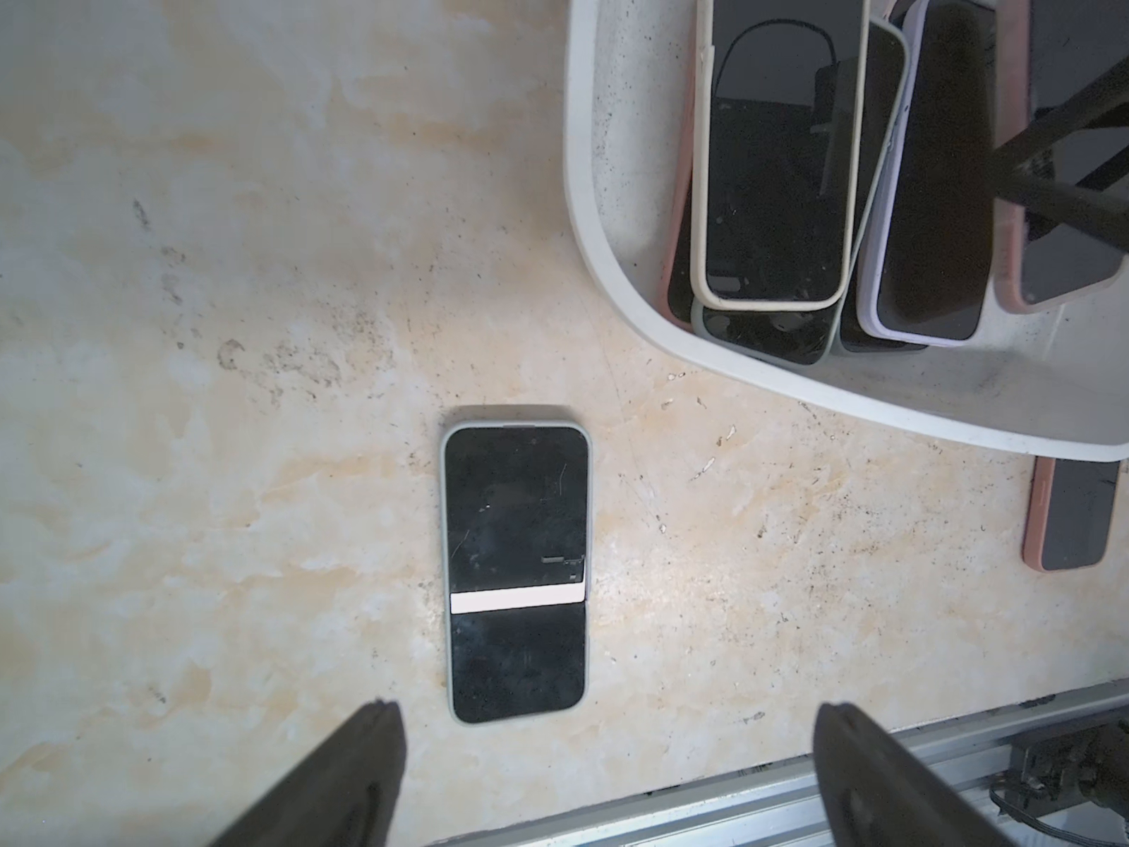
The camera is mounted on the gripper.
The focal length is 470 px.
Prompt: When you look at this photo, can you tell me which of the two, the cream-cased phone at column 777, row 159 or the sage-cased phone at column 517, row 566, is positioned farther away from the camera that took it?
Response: The sage-cased phone.

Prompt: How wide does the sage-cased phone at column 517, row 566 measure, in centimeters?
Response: 7.1 cm.

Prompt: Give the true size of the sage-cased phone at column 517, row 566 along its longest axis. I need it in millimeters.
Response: 145 mm.

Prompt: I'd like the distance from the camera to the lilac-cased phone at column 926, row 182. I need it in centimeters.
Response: 22.3 cm.

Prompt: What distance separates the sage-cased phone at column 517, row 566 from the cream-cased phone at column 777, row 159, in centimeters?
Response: 21.0 cm.

